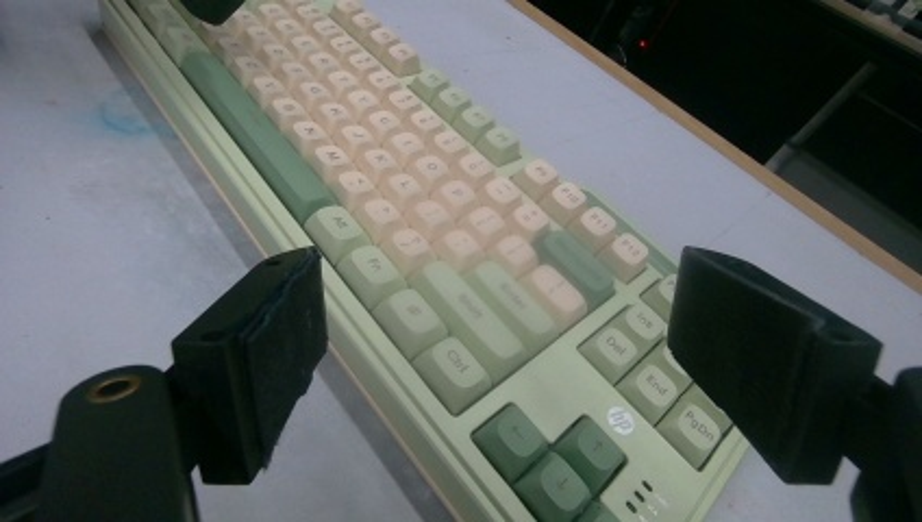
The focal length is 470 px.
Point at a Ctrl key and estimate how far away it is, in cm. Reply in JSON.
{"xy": [455, 377], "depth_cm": 15.1}
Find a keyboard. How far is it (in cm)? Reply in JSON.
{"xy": [501, 286], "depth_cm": 18.2}
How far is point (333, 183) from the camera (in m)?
0.198
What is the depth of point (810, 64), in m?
1.337
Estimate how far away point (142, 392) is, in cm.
6.1
